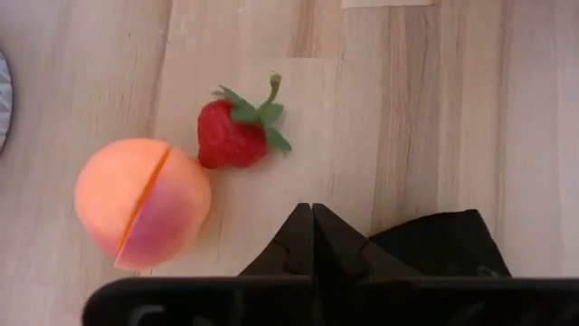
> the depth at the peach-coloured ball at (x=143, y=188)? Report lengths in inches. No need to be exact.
4 in from the camera.
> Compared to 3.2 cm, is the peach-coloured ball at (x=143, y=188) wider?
yes
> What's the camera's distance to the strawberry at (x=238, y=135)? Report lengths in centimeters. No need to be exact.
That's 12 cm.
